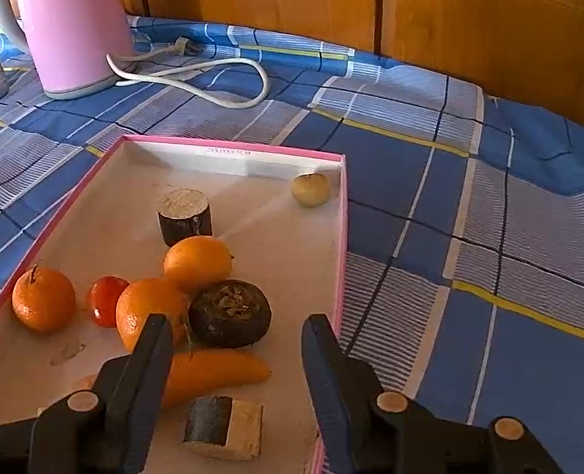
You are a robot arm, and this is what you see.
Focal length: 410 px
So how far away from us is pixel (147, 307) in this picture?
roughly 18.8 centimetres
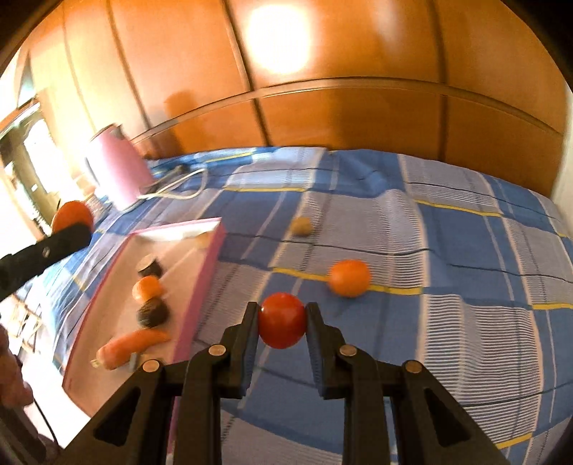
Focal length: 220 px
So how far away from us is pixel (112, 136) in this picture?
roughly 36.6 centimetres
